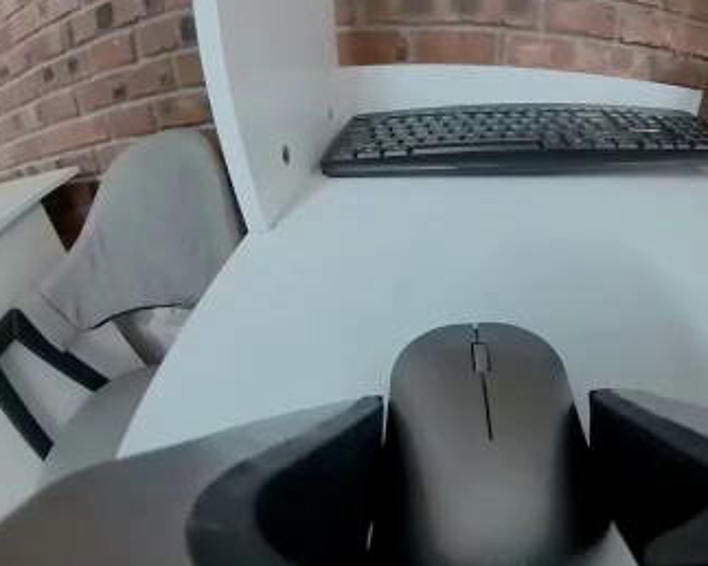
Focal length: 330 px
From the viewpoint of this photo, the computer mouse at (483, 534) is 6.3 centimetres away.
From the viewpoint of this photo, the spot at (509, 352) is 9.4 centimetres away.
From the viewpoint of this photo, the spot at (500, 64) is 36.4 centimetres away.
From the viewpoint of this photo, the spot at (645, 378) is 10.4 centimetres away.
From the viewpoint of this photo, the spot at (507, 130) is 27.3 centimetres away.
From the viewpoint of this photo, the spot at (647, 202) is 19.4 centimetres away.
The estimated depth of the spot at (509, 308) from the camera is 15.3 centimetres.
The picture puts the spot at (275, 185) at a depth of 24.9 centimetres.
